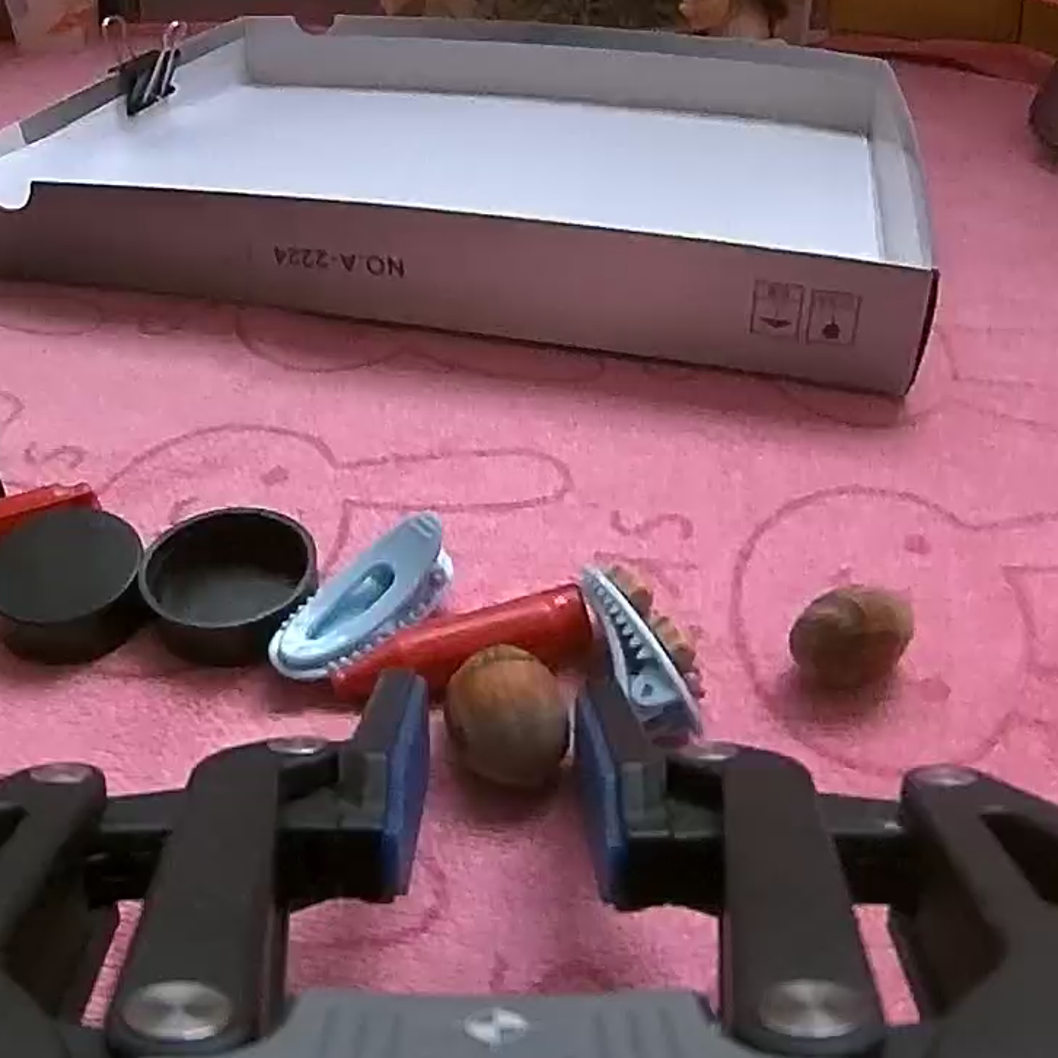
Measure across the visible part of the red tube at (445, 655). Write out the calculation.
Real size ≈ 4.6 cm
Edges: (330, 687), (587, 617)
Size in pixels = sqrt((587 - 330)^2 + (687 - 617)^2) = 266 px
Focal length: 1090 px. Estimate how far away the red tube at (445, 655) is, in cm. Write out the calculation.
Depth = focal length * real size / size in pixels = 1090 * 4.6 / 266 = 18.8 cm
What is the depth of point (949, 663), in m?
0.188
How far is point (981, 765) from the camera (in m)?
0.168
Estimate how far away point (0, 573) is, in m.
0.195
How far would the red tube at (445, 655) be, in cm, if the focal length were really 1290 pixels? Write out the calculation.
Depth = focal length * real size / size in pixels = 1290 * 4.6 / 266 = 22.3 cm
